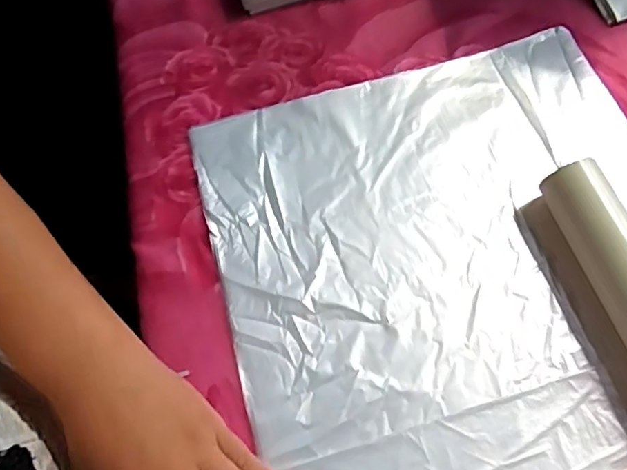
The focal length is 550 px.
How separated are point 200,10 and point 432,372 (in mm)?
339

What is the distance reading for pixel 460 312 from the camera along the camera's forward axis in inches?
13.46

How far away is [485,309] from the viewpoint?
340mm

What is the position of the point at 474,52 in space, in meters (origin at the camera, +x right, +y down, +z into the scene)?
(0.127, -0.143, 0.415)

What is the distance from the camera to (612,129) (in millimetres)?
383

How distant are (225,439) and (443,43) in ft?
1.05

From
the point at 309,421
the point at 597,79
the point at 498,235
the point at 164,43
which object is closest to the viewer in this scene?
the point at 309,421

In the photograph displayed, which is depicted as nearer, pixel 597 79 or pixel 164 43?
pixel 597 79

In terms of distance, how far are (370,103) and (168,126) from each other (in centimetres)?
15.2

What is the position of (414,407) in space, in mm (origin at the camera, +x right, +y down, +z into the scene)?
(58, 98, 322)

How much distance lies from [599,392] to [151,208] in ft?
1.00

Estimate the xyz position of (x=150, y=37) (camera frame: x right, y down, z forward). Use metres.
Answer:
(-0.136, -0.164, 0.445)

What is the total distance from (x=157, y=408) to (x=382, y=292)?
0.15 metres

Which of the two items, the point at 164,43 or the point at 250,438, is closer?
the point at 250,438

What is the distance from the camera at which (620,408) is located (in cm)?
31.4

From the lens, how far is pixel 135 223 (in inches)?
15.14

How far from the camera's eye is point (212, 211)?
1.231 feet

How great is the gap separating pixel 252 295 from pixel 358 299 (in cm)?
6.7

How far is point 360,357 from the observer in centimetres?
33.5

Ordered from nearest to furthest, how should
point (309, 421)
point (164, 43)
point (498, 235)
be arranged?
point (309, 421) < point (498, 235) < point (164, 43)

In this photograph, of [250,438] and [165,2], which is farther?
[165,2]

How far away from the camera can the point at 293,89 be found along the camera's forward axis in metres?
0.42

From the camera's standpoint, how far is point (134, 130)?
41.3 cm
